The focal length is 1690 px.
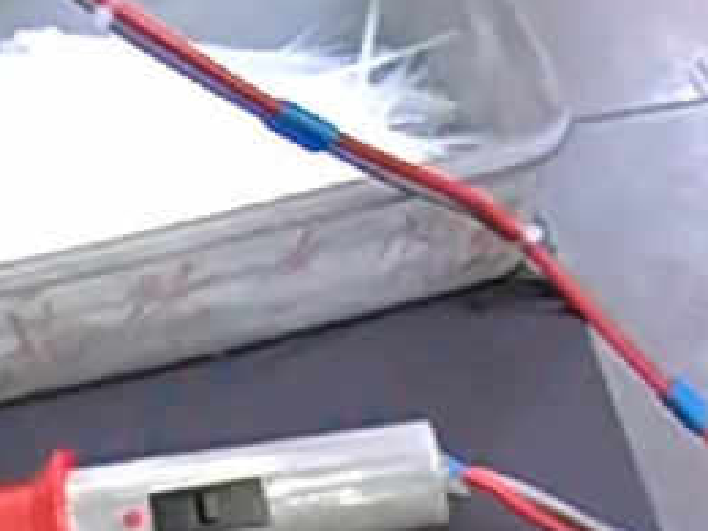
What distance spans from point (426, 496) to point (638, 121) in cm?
138.3

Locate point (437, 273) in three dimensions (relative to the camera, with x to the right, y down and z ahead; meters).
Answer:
(0.027, 0.003, 0.554)

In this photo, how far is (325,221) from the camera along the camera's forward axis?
0.510 meters

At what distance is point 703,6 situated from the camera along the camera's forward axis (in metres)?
1.982

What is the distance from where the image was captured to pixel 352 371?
0.551 meters

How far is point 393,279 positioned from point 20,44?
0.166 meters

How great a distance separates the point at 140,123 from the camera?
1.959 feet

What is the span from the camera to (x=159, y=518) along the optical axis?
0.466 m

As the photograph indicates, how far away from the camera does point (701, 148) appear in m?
1.779

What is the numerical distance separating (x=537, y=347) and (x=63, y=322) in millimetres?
156

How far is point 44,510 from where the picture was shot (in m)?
0.465

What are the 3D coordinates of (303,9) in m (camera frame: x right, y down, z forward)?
(-0.019, -0.094, 0.623)

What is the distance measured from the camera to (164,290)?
0.512m

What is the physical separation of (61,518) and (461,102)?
239mm

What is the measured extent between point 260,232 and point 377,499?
8.8 cm

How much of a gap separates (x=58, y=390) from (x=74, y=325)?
0.031 m

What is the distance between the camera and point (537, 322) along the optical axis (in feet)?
1.840

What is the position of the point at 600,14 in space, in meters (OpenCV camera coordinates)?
(0.294, -0.301, 2.065)
